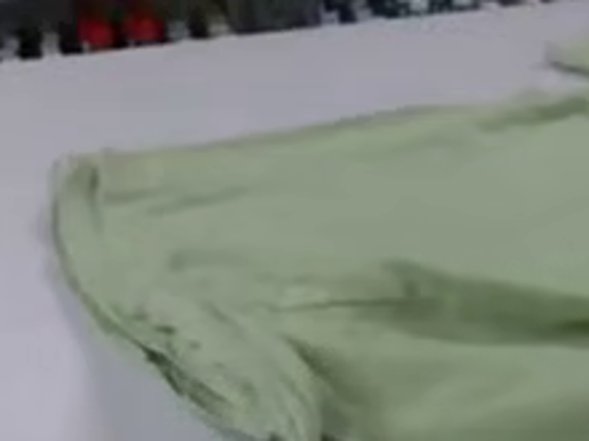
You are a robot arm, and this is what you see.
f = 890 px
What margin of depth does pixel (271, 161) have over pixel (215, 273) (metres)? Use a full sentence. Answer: Pixel (271, 161) is more remote from the camera than pixel (215, 273) by 0.093 m.
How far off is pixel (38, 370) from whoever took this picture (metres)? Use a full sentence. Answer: Looking through the camera, pixel (38, 370) is about 0.302 m away.
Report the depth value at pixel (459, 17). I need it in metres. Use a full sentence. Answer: As far as I can tell, pixel (459, 17) is 0.704 m from the camera.
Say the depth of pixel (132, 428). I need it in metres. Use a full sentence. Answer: The z-distance from the camera to pixel (132, 428) is 0.271 m.
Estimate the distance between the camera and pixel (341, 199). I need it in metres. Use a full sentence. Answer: The z-distance from the camera to pixel (341, 199) is 0.395 m.
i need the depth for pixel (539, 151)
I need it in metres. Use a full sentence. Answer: As far as I can tell, pixel (539, 151) is 0.437 m from the camera.
